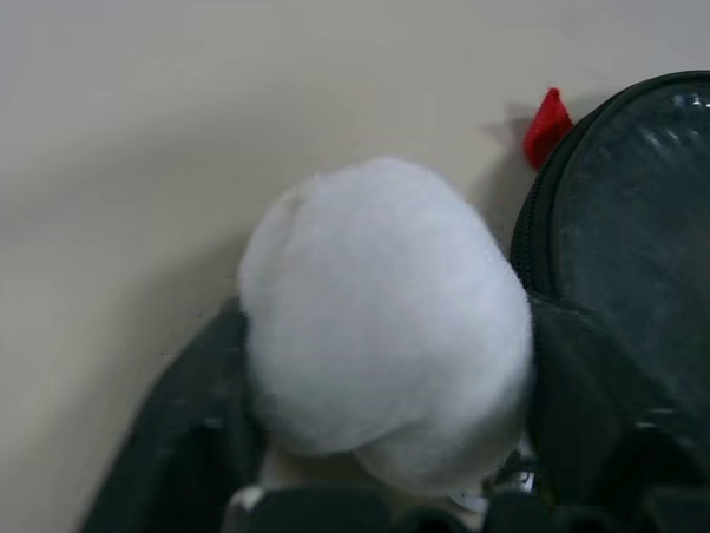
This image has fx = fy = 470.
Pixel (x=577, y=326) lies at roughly 7.8 cm from the camera.
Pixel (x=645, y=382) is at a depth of 6.7 cm.
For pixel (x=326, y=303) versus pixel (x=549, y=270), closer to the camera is pixel (x=326, y=303).
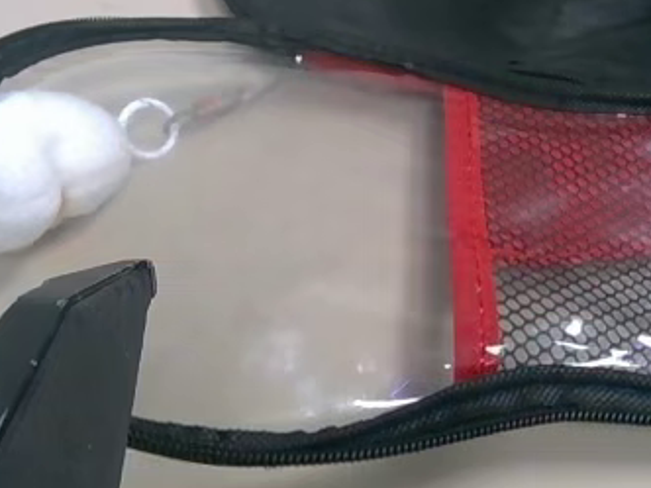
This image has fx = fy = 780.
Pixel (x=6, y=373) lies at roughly 6.9 cm from the camera.
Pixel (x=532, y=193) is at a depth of 22.0 cm.
